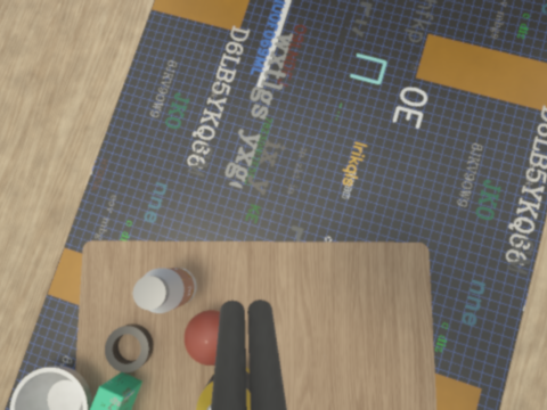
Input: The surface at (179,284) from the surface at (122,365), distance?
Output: approximately 132 millimeters
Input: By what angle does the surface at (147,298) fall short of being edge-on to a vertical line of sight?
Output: approximately 90°
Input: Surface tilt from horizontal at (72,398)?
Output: approximately 0°
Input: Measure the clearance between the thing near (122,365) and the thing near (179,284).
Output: approximately 38 millimeters
